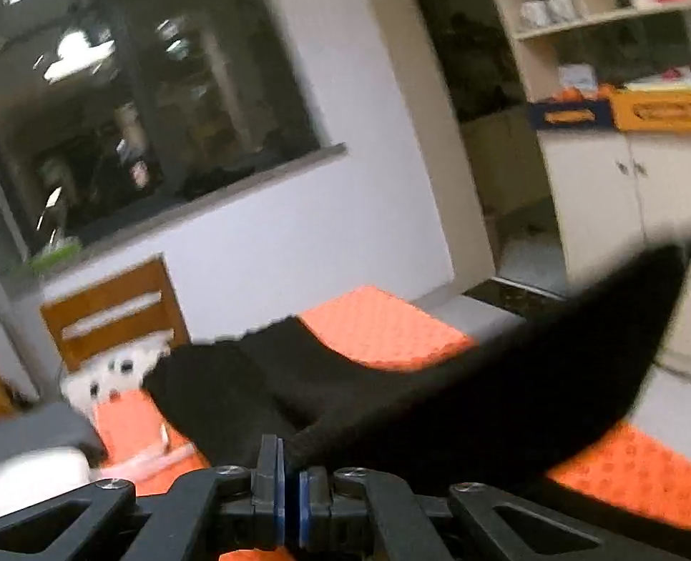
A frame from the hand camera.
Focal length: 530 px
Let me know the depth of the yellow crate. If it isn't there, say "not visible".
about 4.0 feet
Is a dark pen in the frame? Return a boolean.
false
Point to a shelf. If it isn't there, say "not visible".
x=592, y=12
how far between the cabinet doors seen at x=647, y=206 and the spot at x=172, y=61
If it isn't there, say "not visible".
about 6.2 feet
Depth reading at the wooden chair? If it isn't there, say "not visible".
about 4.8 feet
